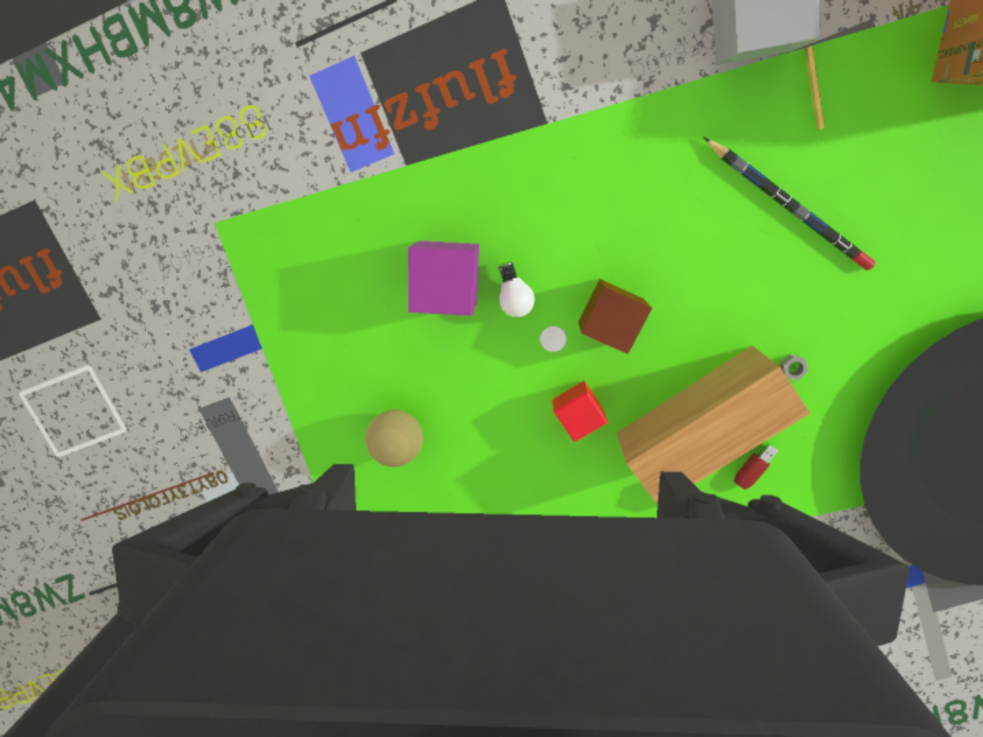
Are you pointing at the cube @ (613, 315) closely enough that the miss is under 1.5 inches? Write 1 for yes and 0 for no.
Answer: 0
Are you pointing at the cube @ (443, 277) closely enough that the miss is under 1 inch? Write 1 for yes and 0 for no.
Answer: 0
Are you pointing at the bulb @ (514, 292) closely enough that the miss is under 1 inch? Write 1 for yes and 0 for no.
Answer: 1
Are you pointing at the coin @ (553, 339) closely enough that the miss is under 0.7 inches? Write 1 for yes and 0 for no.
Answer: 0
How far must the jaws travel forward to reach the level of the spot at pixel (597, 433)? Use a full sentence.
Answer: Counting only the direction the gripper points, the spot at pixel (597, 433) is ahead of the jaw tips by 32.0 centimetres.
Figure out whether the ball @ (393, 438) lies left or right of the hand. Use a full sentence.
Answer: Relative to the end effector, the ball @ (393, 438) falls on the left.
